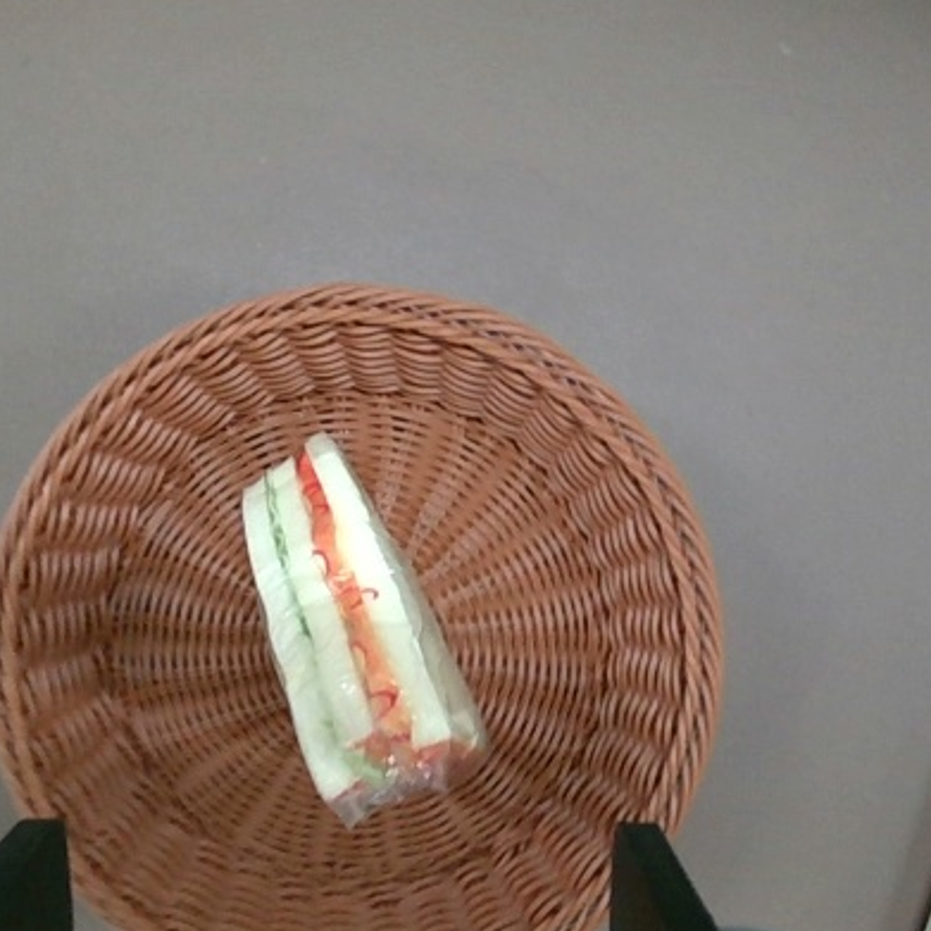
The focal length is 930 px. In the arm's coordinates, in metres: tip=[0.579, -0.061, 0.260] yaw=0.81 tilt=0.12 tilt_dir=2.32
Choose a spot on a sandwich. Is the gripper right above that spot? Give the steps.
Sandwich: pixel (355, 636)
Going straight down, the gripper lands at: (373, 682)
Gap right in the picture ≈ -0.007 m
Gap up in the picture ≈ 0.013 m
Picture right, in the arm's axes = (cos(yaw), sin(yaw)) = (cos(0.81), sin(0.81)) = (0.689, 0.724)
Picture up, in the arm's axes = (-sin(yaw), cos(yaw)) = (-0.724, 0.689)
Move = gap right × picture right + gap up × picture up = -0.007 × (0.689, 0.724) + 0.013 × (-0.724, 0.689) = (-0.014, 0.004) m
Goal = tip + move = (0.579, -0.061) + (-0.014, 0.004) = (0.565, -0.057) m
Distance to move = √((-0.014)² + 0.004²) = 0.015 m
Lined up (within 0.02 m)? 0.015 < 0.02, so yes
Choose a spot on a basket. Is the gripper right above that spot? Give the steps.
Basket: pixel (127, 675)
Going straight down, the gripper lands at: (373, 682)
Gap right in the picture ≈ -0.114 m
Gap up in the picture ≈ -0.017 m
Picture right, in the arm's axes = (cos(yaw), sin(yaw)) = (cos(0.81), sin(0.81)) = (0.689, 0.724)
Picture up, in the arm's axes = (-sin(yaw), cos(yaw)) = (-0.724, 0.689)
Move = gap right × picture right + gap up × picture up = -0.114 × (0.689, 0.724) + (-0.017) × (-0.724, 0.689) = (-0.066, -0.094) m
Goal = tip + move = (0.579, -0.061) + (-0.066, -0.094) = (0.513, -0.155) m
Distance to move = √((-0.066)² + (-0.094)²) = 0.115 m
Lined up (within 0.02 m)? 0.115 ≥ 0.02, so no
